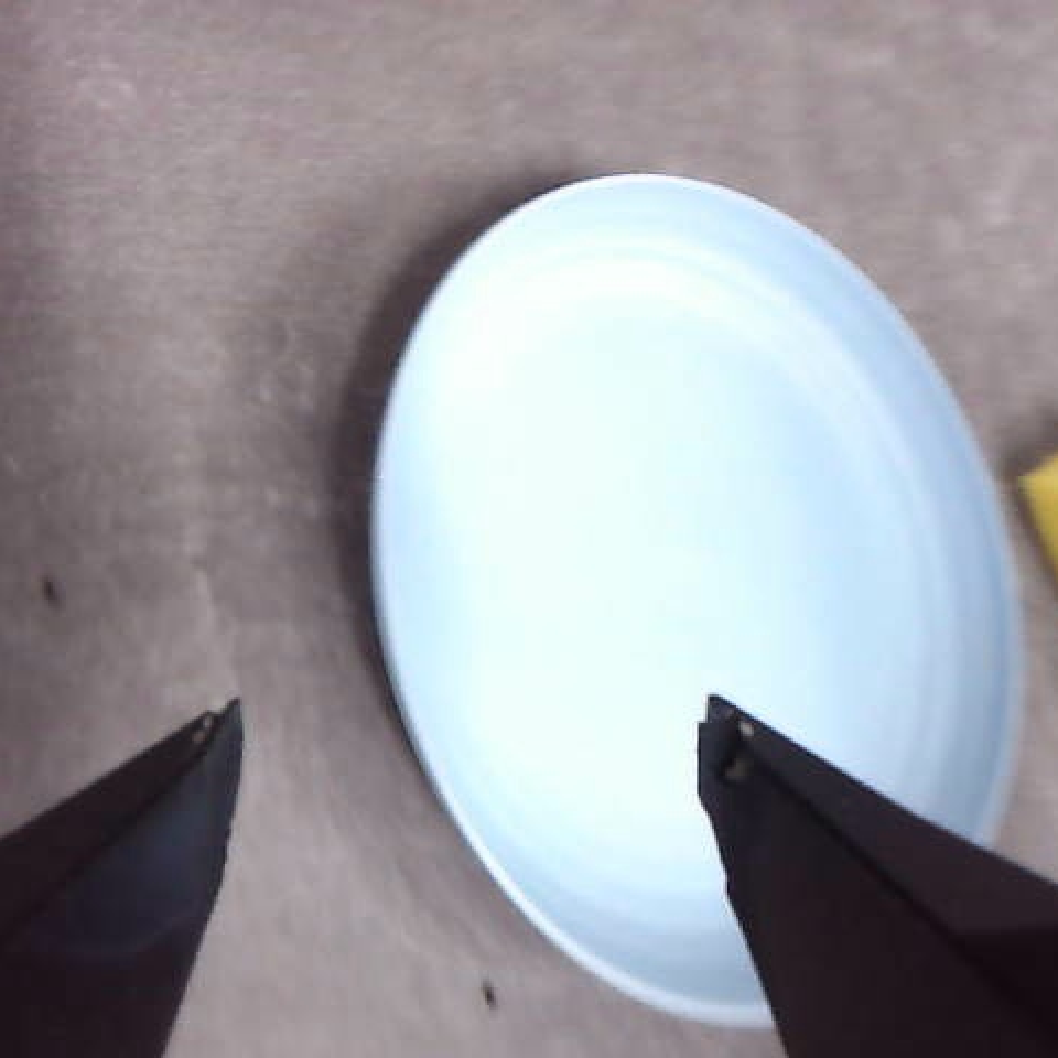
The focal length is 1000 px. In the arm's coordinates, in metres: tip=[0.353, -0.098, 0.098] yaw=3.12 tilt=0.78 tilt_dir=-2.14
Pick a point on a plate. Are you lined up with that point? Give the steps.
Plate: at (682, 472)
Where the gripper would land if lowered straight down: (277, 769)
Offset right in the image ~ 0.106 m
Offset up in the image ~ 0.080 m
Image right, in the arm's axes = (cos(yaw), sin(yaw)) = (cos(3.12), sin(3.12)) = (-1.000, 0.022)
Image up, in the arm's axes = (-sin(yaw), cos(yaw)) = (-0.022, -1.000)
Move = offset right * image right + offset up * image up = 0.106 * (-1.000, 0.022) + 0.080 * (-0.022, -1.000) = (-0.108, -0.078) m
New position = tip + move = (0.353, -0.098) + (-0.108, -0.078) = (0.245, -0.176) m
Length of the move = sqrt((-0.108)**2 + (-0.078)**2) = 0.133 m
Lined up (within 0.02 m)? 0.133 >= 0.02, so no
